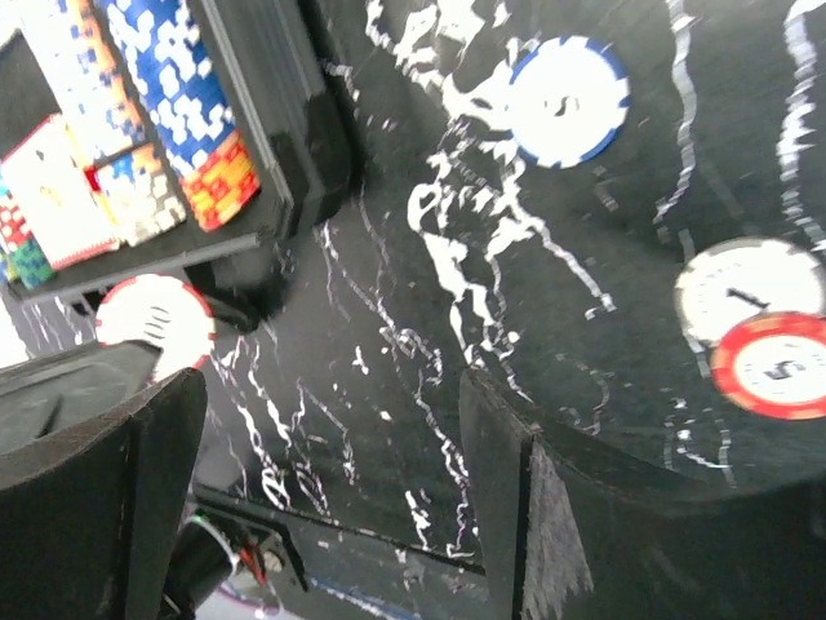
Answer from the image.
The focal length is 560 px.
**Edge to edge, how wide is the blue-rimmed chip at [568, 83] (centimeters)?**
3.8 cm

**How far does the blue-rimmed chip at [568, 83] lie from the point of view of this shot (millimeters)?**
179 mm

